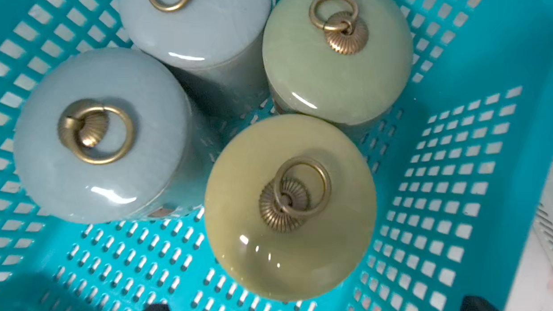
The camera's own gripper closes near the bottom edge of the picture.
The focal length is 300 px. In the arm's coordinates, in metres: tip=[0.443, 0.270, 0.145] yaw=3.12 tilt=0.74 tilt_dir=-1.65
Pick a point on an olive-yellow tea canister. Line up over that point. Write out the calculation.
Olive-yellow tea canister: at (288, 248)
Going straight down, the gripper lands at: (302, 287)
Error right in the image ≈ -0.006 m
Error up in the image ≈ 0.016 m
Image right, in the arm's axes = (cos(yaw), sin(yaw)) = (cos(3.12), sin(3.12)) = (-1.000, 0.022)
Image up, in the arm's axes = (-sin(yaw), cos(yaw)) = (-0.022, -1.000)
Move = error right * image right + error up * image up = -0.006 * (-1.000, 0.022) + 0.016 * (-0.022, -1.000) = (0.006, -0.016) m
Goal = tip + move = (0.443, 0.270) + (0.006, -0.016) = (0.449, 0.254) m
Length of the move = sqrt(0.006^2 + (-0.016)^2) = 0.017 m
Already lined up (within 0.02 m)? 0.017 < 0.02, so yes
